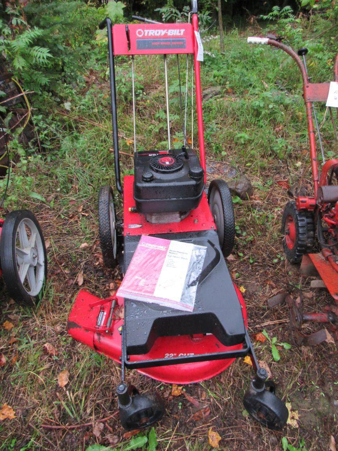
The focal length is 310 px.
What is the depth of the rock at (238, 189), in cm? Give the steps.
Edge pixels: (236, 177), (245, 199)
Real span ≈ 20.7 cm
Span in the image = √((245 - 236)² + (199 - 177)²) = 24 px
Depth = focal length · real span / span in the image = 310 · 20.7 / 24 = 267.4 cm
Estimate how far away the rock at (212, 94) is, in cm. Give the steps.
Edge pixels: (201, 96), (221, 88)
Real span ≈ 26.7 cm
Span in the image = √((221 - 201)² + (96 - 88)²) = 22 px
Depth = focal length · real span / span in the image = 310 · 26.7 / 22 = 376.2 cm
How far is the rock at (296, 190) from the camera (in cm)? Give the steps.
Edge pixels: (287, 191), (307, 191)
Real span ≈ 17.9 cm
Span in the image = 307 - 287 = 20 px
Depth = focal length · real span / span in the image = 310 · 17.9 / 20 = 277.4 cm
